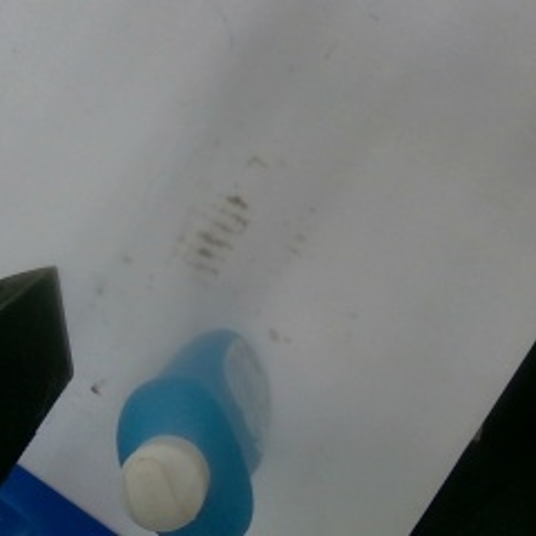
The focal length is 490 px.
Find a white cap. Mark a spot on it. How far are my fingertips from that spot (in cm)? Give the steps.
Where the fingertips would meet: pixel (298, 300), depth: about 11.4 cm
White cap: pixel (166, 470), depth: about 17.2 cm
Ahead = object depth - fingertip depth = 17.2 - 11.4 = 5.8 cm
Right of the fingertips: about -4.2 cm
Down from the fingertips: about 6.4 cm
Straight-line distance = sqrt(ahead^2 + right^2 + down^2) = sqrt(5.8^2 + (-4.2)^2 + 6.4^2) = 9.6 cm
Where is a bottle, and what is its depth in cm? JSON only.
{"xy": [195, 416], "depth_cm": 20.1}
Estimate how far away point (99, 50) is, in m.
0.372
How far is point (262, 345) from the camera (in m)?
0.363
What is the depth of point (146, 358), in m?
0.369
